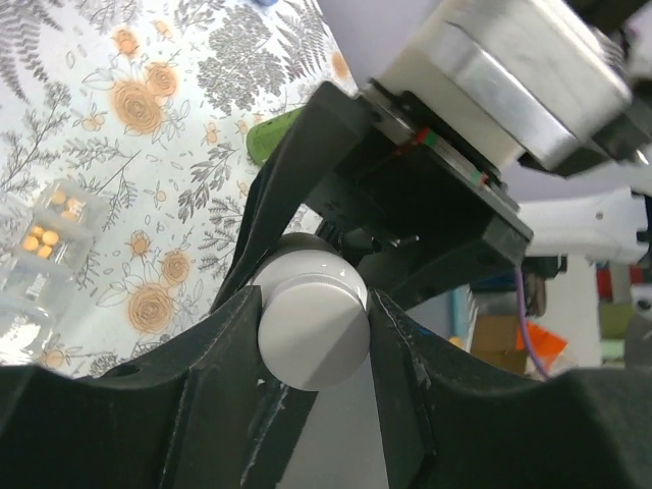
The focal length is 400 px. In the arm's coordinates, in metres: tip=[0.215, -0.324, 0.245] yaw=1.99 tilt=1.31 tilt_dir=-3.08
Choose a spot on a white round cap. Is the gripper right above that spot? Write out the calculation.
White round cap: at (313, 331)
Where the gripper would land: (64, 320)
Gap right in the picture ~ -0.009 m, after correcting for the viewing angle (in raw pixels, the point is right of the landing spot)
Gap up in the picture ~ -0.013 m
Picture right, in the arm's axes = (cos(yaw), sin(yaw)) = (cos(1.99), sin(1.99)) = (-0.407, 0.913)
Picture up, in the arm's axes = (-sin(yaw), cos(yaw)) = (-0.913, -0.407)
Move = gap right * picture right + gap up * picture up = -0.009 * (-0.407, 0.913) + (-0.013) * (-0.913, -0.407) = (0.016, -0.003) m
Goal = tip + move = (0.215, -0.324) + (0.016, -0.003) = (0.231, -0.327) m
Length of the move = sqrt(0.016**2 + (-0.003)**2) = 0.016 m
Lined up (within 0.02 m)? 0.016 < 0.02, so yes
